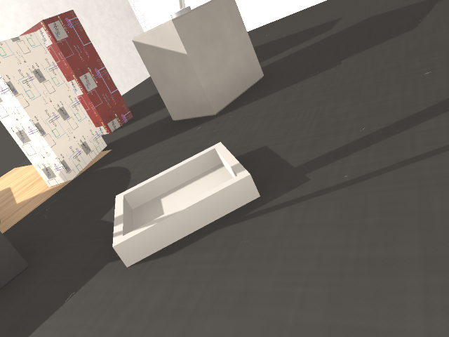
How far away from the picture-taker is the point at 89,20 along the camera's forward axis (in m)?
3.48

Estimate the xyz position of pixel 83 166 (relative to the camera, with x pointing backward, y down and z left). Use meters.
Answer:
(-0.476, -0.002, 0.184)

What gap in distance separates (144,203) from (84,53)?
1.258 ft

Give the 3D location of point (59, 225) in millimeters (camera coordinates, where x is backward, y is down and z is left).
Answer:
(-339, 53, 153)

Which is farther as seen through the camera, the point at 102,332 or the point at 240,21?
the point at 240,21

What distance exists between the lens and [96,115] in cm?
59.1

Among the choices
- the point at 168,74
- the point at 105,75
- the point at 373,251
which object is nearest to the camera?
the point at 373,251

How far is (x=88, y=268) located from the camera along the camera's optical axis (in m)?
0.25

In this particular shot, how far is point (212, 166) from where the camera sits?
0.982 feet

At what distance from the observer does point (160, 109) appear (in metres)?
0.60

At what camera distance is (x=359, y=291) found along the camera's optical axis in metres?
0.14

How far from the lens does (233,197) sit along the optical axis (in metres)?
0.23

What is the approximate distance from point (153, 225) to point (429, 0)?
0.49 m

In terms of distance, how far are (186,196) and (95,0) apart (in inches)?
152.97

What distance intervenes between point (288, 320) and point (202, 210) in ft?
0.32

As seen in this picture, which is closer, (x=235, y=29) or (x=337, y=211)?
(x=337, y=211)

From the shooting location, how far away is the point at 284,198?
0.22 m
